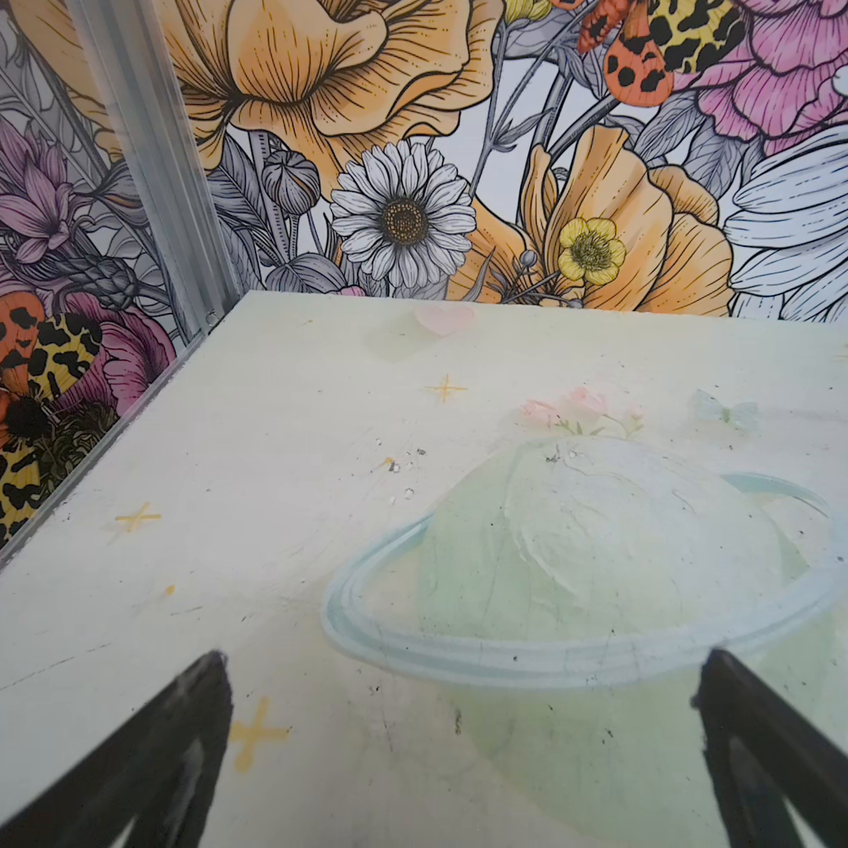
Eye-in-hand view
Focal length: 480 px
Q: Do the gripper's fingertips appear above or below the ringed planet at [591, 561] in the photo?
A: In the photo, the gripper's fingertips are below the ringed planet at [591, 561].
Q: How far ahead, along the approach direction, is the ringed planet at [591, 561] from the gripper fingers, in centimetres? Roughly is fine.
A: Roughly 12 centimetres.
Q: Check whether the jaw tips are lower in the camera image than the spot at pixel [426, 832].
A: No.
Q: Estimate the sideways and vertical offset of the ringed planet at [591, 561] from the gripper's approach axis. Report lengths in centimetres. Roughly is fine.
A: Aligning the claw with the ringed planet at [591, 561] in gripper coordinates takes 6 centimetres right and 8 centimetres down.
